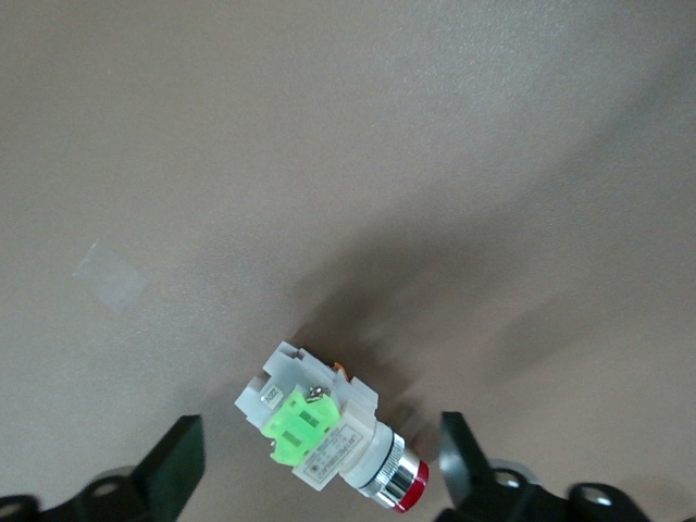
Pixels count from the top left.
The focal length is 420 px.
closer: the point at (644,496) or the point at (641,27) ... The point at (641,27).
the red button at (336,434) distance from lens ... 0.163 metres.
larger camera distance the point at (480,83) or the point at (252,289) ... The point at (252,289).
the point at (44,111) z distance from camera ... 0.175 metres.
